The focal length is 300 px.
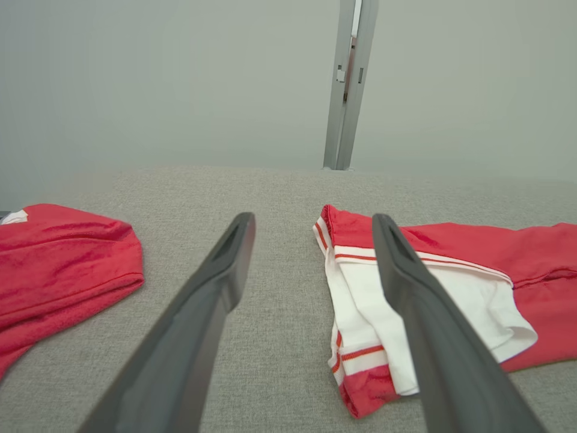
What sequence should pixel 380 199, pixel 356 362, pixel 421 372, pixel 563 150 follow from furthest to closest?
pixel 563 150, pixel 380 199, pixel 356 362, pixel 421 372

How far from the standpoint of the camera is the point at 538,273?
273 mm

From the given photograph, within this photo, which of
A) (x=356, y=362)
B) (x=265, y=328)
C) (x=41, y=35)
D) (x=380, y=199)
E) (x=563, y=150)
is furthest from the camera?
(x=563, y=150)

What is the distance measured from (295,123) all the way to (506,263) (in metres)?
0.586

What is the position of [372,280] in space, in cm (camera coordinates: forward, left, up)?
(26.0, -7.6, -5.7)

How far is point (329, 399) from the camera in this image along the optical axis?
0.200 m

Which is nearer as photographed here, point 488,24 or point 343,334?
point 343,334

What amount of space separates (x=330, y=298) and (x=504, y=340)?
13.4cm

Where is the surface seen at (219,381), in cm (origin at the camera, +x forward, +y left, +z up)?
(20.7, 4.8, -11.4)

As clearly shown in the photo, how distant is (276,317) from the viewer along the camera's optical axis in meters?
0.246

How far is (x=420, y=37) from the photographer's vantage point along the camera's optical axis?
25.42 inches

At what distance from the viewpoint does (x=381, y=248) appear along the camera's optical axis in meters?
0.096

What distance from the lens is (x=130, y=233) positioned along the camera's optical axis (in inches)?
12.52

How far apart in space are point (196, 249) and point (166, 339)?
0.256 metres

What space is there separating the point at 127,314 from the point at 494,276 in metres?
0.314

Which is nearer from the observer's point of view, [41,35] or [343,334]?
[343,334]

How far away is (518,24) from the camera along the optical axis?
63.1cm

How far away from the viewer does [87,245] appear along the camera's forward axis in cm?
26.2

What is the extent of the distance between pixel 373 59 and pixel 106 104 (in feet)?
2.137

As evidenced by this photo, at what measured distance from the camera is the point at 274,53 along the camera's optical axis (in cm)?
66.0

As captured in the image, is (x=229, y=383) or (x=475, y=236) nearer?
(x=229, y=383)

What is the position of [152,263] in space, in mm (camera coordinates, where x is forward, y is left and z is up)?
(291, 131, -45)

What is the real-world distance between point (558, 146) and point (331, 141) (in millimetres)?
691
